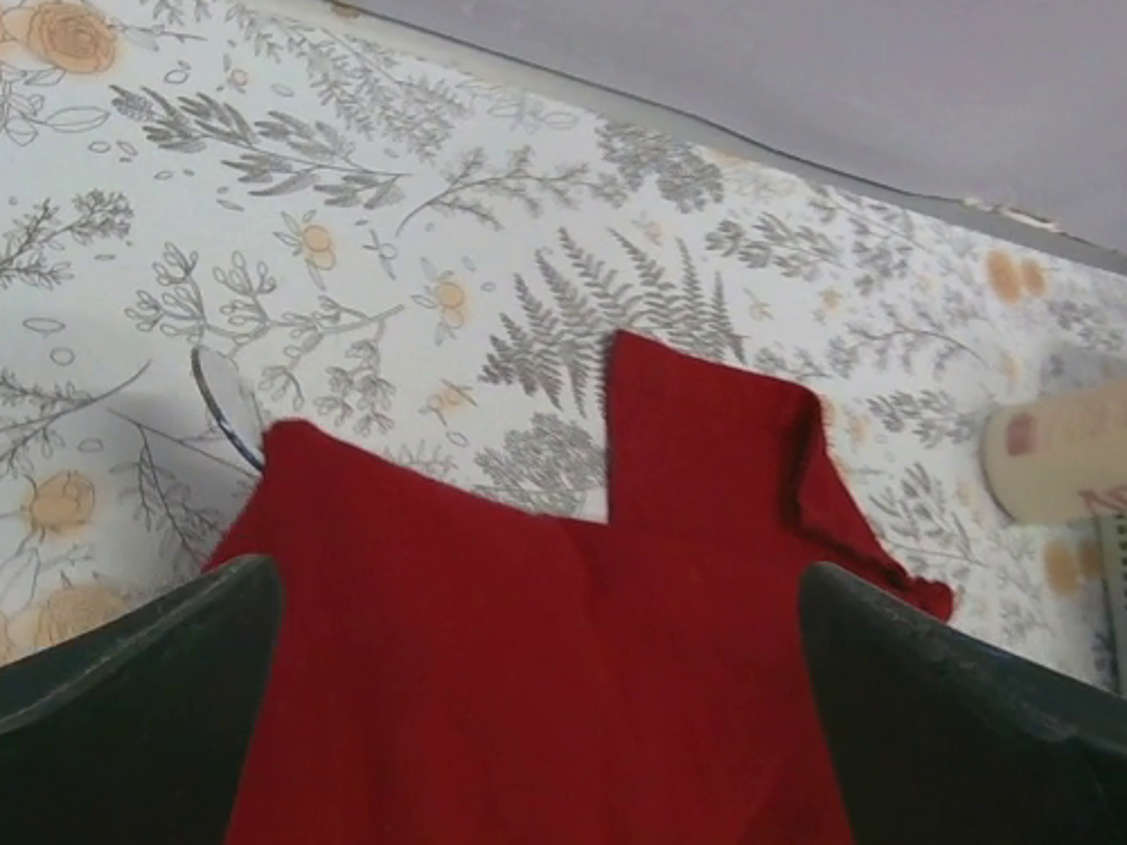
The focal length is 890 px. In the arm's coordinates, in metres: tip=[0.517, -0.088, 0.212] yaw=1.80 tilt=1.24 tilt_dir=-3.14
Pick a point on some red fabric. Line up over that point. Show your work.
Red fabric: at (539, 783)
Going straight down, the gripper lands at: (244, 659)
Gap right in the picture: about 0.109 m
Gap up in the picture: about -0.041 m
Picture right, in the arm's axes = (cos(yaw), sin(yaw)) = (cos(1.80), sin(1.80)) = (-0.227, 0.974)
Picture up, in the arm's axes = (-sin(yaw), cos(yaw)) = (-0.974, -0.227)
Move = gap right * picture right + gap up * picture up = 0.109 * (-0.227, 0.974) + (-0.041) * (-0.974, -0.227) = (0.015, 0.115) m
Goal = tip + move = (0.517, -0.088) + (0.015, 0.115) = (0.532, 0.027) m
Length of the move = sqrt(0.015^2 + 0.115^2) = 0.116 m
Already lined up (within 0.02 m)? 0.116 >= 0.02, so no
